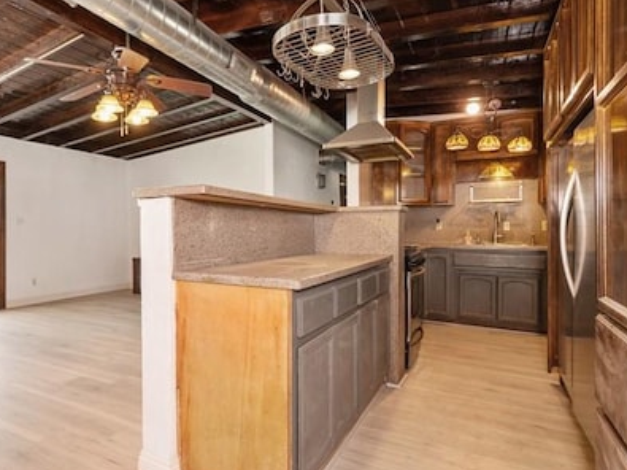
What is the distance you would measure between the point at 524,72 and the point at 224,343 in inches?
190

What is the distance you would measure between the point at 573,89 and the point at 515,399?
1979mm

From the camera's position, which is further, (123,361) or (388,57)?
(123,361)

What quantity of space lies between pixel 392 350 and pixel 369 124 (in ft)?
6.40

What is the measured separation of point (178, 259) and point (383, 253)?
183 centimetres

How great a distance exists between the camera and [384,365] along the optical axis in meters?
3.22

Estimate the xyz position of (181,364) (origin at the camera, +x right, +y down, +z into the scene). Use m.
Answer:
(-0.60, 0.58, 1.86)

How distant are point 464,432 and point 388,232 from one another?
1.38m

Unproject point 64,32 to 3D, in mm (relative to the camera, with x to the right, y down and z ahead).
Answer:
(-2134, -1736, 3349)

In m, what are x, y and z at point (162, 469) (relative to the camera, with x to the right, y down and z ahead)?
(-0.69, 1.07, 1.86)

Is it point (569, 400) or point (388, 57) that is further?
point (569, 400)

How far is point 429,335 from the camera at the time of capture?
4.85 meters

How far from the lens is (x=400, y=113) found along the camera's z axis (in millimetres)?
6463

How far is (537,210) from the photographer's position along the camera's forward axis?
229 inches

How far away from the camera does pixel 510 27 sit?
417cm

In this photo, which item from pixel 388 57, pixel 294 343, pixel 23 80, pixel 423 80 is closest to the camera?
pixel 294 343

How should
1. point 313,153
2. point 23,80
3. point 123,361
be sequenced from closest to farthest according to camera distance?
point 123,361, point 23,80, point 313,153

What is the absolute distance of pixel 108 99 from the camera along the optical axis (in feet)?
10.7

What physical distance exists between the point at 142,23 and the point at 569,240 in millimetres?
2917

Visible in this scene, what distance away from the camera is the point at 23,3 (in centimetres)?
267

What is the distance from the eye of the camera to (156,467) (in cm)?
187

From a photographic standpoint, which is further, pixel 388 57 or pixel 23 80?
pixel 23 80

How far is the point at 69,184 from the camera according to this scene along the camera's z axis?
6.56 m
